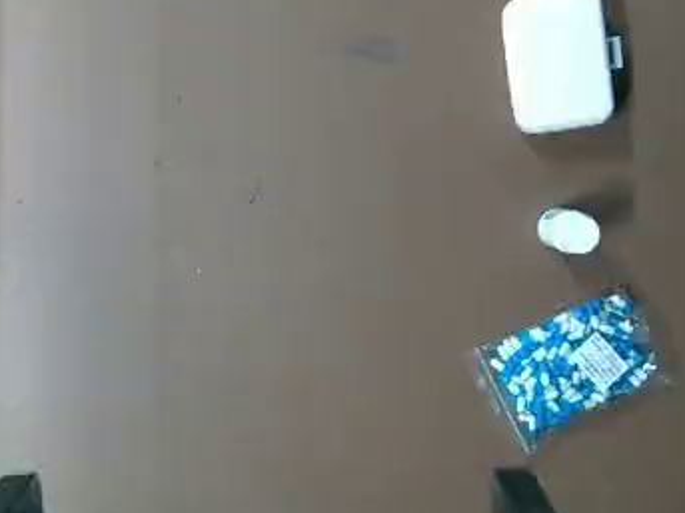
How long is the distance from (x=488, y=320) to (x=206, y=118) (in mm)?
284

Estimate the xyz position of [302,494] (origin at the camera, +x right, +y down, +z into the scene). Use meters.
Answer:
(-0.034, 0.198, 0.660)

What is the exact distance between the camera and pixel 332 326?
0.64 m

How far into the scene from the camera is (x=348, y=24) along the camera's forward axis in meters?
0.61

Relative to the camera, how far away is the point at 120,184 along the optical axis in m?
0.62

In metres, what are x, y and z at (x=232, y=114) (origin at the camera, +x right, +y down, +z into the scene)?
(-0.089, -0.115, 0.619)

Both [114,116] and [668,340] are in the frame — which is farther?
[668,340]

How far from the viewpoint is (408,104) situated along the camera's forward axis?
2.048 ft

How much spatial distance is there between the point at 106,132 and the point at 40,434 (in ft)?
0.84

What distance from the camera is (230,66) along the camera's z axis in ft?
2.02

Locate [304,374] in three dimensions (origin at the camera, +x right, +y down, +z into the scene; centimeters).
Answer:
(-3.2, 9.7, 64.8)

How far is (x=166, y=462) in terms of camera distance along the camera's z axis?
0.65m

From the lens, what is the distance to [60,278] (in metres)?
0.63

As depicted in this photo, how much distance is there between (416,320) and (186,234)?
0.20 meters

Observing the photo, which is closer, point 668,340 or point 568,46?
point 568,46

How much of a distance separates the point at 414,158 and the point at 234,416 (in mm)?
260

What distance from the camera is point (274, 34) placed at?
2.010 feet

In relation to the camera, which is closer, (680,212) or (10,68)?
(10,68)

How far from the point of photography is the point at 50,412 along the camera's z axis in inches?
25.28

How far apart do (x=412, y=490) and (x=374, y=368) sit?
109 mm

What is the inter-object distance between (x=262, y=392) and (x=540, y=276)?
249 millimetres
